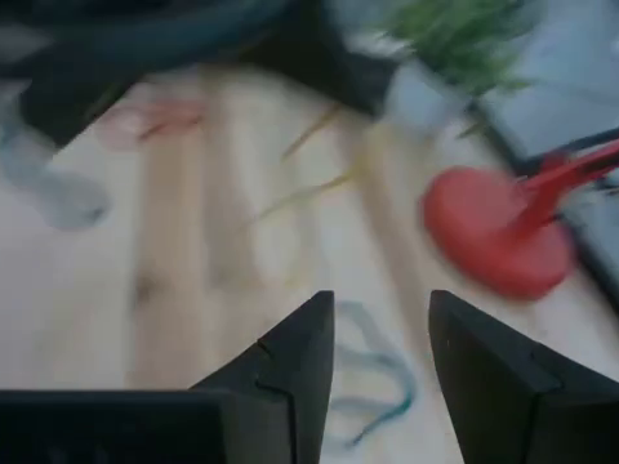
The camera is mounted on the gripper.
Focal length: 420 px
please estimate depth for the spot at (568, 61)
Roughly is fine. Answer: It's roughly 387 cm from the lens.
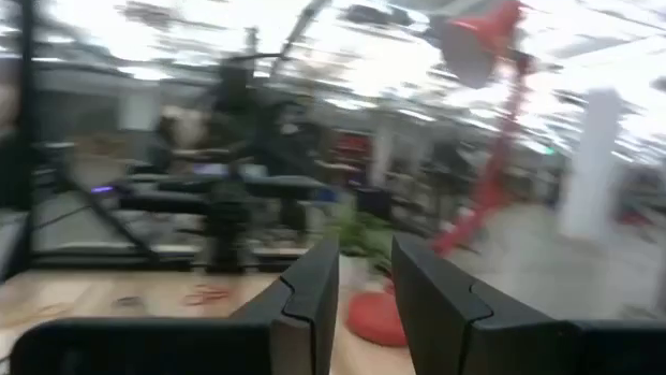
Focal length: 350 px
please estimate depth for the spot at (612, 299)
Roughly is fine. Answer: It's roughly 313 cm from the lens.
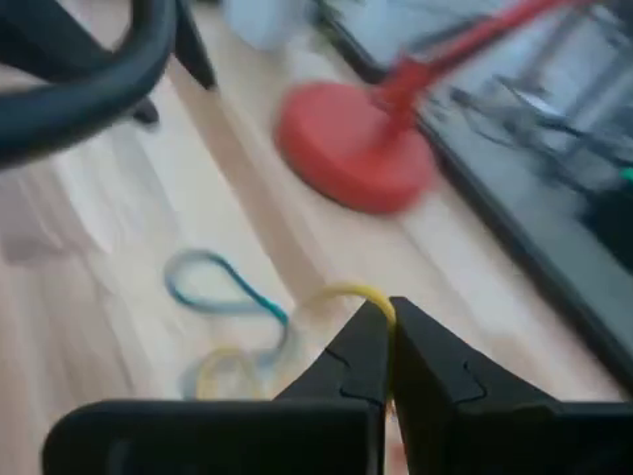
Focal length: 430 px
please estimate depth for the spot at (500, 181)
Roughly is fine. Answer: It's roughly 233 cm from the lens.
